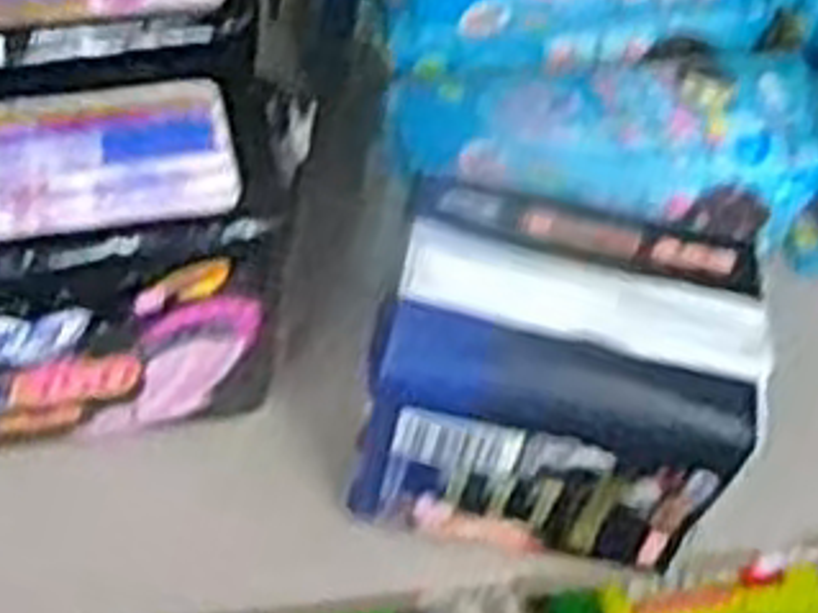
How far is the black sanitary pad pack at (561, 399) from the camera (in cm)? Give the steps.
Edges: (371, 343), (761, 414)
True size ≈ 13.0 cm
Size in pixels = √((761 − 371)² + (414 − 343)²) = 396 px
Focal length ≈ 1570 px
Distance = focal length × true size ÷ size in pixels = 1570 × 13.0 ÷ 396 = 51.5 cm
